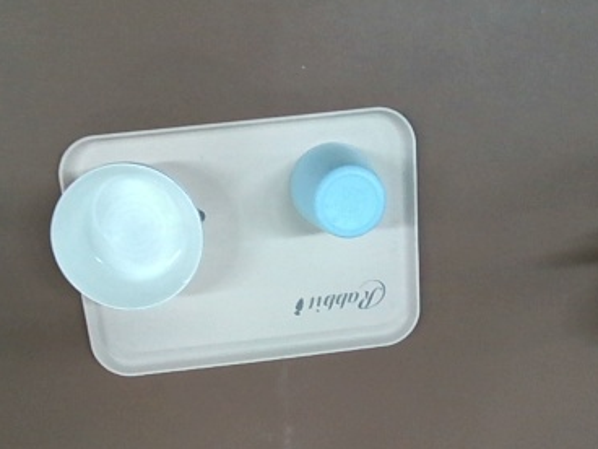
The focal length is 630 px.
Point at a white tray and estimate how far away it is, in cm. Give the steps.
Location: (280, 288)
Opposite edges: (233, 122), (256, 360)
Apparent size = √((256 - 233)² + (360 - 122)²) = 239 px
True size ≈ 22.0 cm
Distance from the camera = focal length × true size / apparent size = 630 × 22.0 / 239 = 58.0 cm
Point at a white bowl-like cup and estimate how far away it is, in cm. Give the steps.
Location: (124, 223)
Opposite edges: (51, 235), (202, 235)
Apparent size = 202 - 51 = 151 px
True size ≈ 11.8 cm
Distance from the camera = focal length × true size / apparent size = 630 × 11.8 / 151 = 49.2 cm
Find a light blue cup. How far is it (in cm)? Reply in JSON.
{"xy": [338, 192], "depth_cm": 47.4}
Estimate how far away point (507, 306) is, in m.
0.608
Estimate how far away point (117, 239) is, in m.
0.542
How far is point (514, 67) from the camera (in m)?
0.543
